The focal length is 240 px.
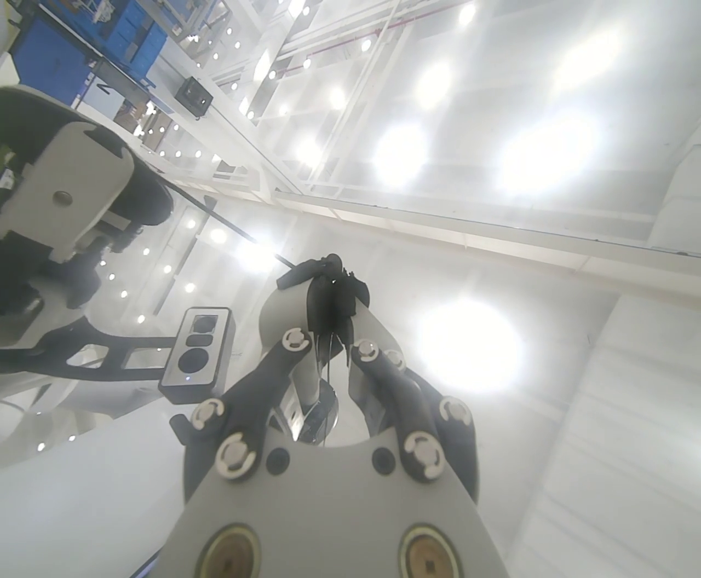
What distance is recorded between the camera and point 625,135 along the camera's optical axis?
197.8cm

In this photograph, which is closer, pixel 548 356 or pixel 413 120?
pixel 548 356

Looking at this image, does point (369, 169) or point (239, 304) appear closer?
point (369, 169)

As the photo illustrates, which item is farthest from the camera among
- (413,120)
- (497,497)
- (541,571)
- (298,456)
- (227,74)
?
(227,74)

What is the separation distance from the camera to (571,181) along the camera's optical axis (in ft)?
7.084

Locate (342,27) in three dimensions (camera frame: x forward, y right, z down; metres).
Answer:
(4.589, 0.090, -4.871)

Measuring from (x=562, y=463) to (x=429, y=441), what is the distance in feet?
7.972

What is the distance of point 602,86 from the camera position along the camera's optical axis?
7.070 feet

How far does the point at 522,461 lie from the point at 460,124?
11.783 ft

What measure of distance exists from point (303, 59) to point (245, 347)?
19.084 feet

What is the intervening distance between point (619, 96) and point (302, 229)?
3.695 m

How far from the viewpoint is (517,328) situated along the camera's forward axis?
7.213 feet

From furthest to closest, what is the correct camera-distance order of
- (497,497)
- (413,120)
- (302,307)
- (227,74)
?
1. (227,74)
2. (413,120)
3. (497,497)
4. (302,307)

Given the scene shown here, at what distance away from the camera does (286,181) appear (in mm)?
3780

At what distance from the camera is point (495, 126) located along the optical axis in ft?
9.069

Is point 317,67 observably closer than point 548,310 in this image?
No

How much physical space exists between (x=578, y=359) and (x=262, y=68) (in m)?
7.006

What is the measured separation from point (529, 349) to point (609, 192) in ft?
4.748

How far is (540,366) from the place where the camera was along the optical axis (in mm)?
2026

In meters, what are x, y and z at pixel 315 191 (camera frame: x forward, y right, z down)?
(3.775, -0.341, -1.483)

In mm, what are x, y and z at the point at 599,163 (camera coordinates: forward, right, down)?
(2073, 2229, -1050)

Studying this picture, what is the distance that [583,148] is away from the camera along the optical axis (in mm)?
2028

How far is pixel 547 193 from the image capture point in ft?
7.172
